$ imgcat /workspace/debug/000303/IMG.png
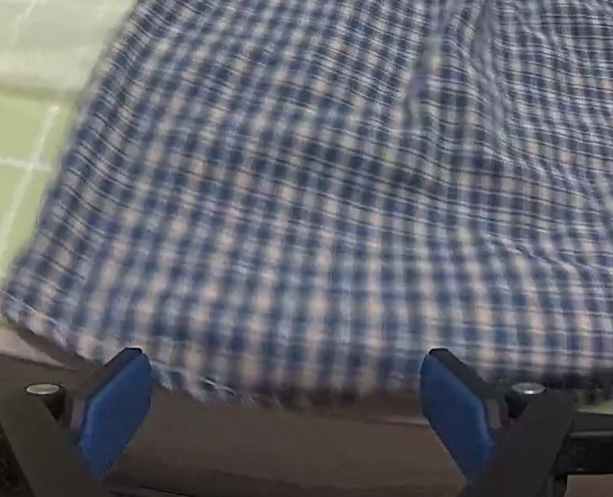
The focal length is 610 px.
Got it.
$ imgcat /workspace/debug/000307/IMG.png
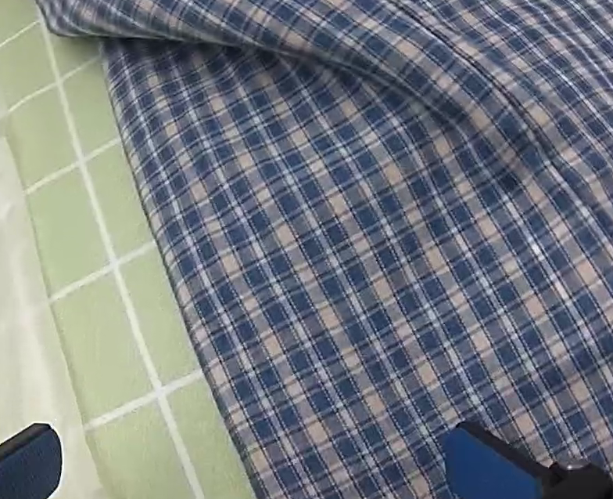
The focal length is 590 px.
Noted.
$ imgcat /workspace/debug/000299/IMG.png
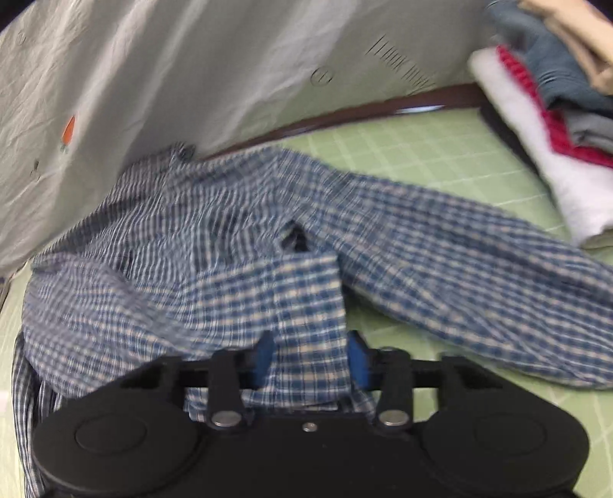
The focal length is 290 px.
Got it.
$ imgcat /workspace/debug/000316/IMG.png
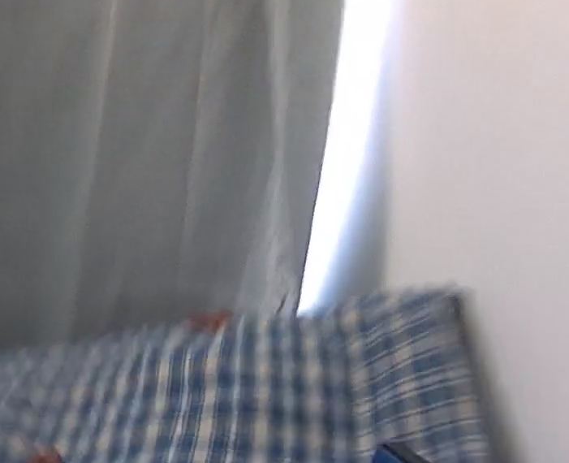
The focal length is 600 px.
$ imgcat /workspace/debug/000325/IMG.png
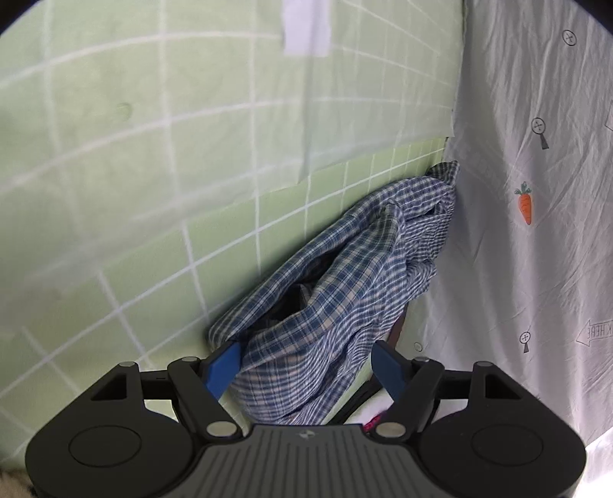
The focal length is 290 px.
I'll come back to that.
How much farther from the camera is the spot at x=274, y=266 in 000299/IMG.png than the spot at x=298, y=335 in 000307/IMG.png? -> 3.0 centimetres
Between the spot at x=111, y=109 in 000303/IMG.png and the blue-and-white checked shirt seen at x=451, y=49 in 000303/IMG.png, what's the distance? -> Approx. 14.5 centimetres
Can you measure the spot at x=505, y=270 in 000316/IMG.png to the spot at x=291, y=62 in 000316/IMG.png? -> Approx. 13.7 centimetres
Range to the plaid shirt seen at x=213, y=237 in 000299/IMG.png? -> Approx. 27.0 centimetres
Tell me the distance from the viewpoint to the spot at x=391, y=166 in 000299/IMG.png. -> Approx. 30.9 centimetres
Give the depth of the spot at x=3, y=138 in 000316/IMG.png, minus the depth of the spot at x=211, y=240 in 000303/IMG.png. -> 6.9 centimetres
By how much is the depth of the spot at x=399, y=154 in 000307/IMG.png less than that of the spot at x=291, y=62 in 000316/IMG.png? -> 10.4 centimetres
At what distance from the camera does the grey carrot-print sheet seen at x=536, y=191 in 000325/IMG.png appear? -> Approx. 34.4 centimetres
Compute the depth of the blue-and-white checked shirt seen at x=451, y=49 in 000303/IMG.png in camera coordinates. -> Approx. 24.8 centimetres
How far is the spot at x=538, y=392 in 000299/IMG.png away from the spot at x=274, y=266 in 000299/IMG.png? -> Approx. 20.5 centimetres
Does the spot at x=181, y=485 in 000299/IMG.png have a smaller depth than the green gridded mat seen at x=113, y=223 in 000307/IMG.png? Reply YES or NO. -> YES
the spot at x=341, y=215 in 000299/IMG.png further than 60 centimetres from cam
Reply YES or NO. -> NO
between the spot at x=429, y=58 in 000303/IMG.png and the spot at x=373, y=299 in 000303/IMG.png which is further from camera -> The spot at x=429, y=58 in 000303/IMG.png
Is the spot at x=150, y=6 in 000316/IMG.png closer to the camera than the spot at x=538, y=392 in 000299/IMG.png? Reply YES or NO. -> NO
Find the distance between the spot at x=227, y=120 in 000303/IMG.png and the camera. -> Approx. 22.6 centimetres
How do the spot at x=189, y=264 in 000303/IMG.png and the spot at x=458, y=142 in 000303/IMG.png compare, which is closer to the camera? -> The spot at x=189, y=264 in 000303/IMG.png
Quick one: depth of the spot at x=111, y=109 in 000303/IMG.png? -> Approx. 22.2 centimetres
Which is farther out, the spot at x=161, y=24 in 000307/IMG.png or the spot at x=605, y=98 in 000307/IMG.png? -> The spot at x=161, y=24 in 000307/IMG.png
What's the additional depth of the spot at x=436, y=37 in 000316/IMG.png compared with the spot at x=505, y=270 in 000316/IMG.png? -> Approx. 3.7 centimetres
